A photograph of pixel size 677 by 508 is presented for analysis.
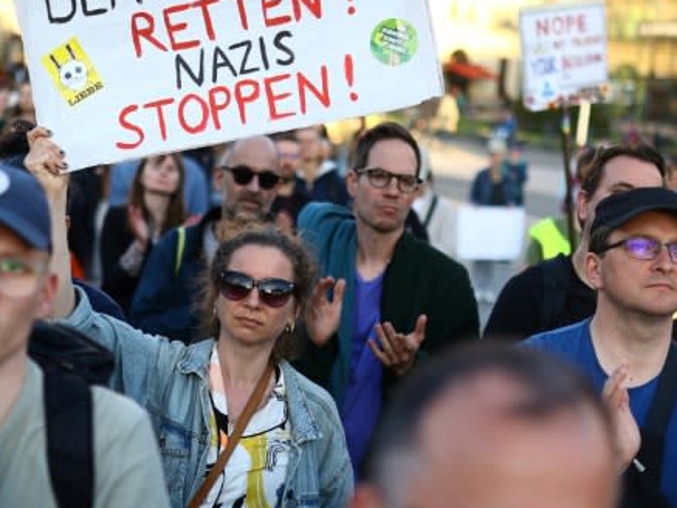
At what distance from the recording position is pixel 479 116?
44.2 m

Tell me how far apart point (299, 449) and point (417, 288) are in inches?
54.8

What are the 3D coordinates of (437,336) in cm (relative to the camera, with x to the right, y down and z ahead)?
(38, 32, 420)

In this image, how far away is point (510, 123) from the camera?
29513 mm

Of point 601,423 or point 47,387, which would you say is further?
point 47,387

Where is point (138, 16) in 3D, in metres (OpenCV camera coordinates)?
(-0.70, -0.84, 3.89)

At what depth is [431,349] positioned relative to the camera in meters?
4.22

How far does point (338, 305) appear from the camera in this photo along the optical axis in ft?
12.8

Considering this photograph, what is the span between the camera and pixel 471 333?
428 cm

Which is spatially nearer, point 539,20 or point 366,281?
point 366,281

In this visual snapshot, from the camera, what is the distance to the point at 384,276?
432 cm

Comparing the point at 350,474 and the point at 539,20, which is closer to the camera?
the point at 350,474

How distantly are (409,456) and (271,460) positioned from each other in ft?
5.83

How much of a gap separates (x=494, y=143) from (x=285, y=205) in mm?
7988

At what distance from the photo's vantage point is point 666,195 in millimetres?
2972

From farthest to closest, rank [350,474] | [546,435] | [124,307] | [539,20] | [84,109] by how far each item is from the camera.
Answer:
[539,20]
[124,307]
[84,109]
[350,474]
[546,435]

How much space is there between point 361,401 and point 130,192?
2.89m

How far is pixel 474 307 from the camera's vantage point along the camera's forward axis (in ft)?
14.0

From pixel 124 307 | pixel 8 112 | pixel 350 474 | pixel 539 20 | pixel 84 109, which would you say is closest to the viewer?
pixel 350 474

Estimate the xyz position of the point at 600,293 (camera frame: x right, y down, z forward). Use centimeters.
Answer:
(72, 11, 304)

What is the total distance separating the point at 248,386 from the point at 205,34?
1.45m

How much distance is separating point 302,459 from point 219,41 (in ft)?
5.47

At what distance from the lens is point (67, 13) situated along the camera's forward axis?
3811mm
